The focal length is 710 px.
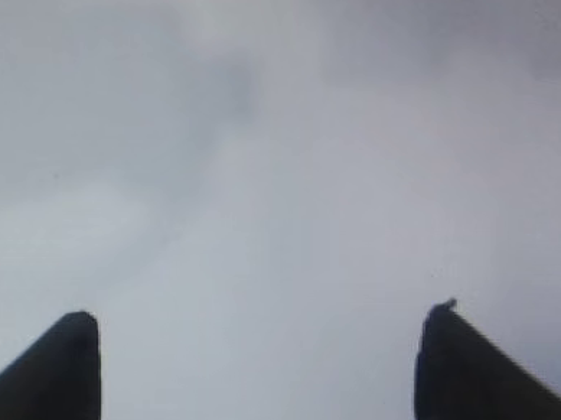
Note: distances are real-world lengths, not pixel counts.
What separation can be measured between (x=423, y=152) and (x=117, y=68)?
0.099 meters

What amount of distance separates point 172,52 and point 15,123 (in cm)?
5.3

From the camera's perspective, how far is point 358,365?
240mm

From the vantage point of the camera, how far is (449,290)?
0.237 metres

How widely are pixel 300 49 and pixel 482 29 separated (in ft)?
0.185

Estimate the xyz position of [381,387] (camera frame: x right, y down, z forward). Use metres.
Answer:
(0.033, 0.059, 0.243)

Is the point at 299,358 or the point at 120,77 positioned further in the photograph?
the point at 299,358

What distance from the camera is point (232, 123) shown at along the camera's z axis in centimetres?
21.9

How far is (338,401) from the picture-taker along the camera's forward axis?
24.2 cm

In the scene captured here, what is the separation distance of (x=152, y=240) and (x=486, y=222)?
10.8 cm

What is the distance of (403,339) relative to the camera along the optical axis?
24.0 centimetres

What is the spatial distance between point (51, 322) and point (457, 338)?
15.7 centimetres

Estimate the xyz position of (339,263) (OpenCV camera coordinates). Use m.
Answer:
(0.019, 0.017, 0.232)

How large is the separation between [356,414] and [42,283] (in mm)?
112

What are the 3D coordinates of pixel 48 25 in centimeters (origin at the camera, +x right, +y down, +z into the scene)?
(-7.0, -5.5, 20.8)

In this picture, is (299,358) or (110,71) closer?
(110,71)

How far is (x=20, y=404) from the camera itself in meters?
0.087

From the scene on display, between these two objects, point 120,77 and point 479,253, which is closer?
point 120,77

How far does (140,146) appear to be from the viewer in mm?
218

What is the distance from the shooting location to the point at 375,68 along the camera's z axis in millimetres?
220

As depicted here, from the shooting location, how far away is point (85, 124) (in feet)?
0.707
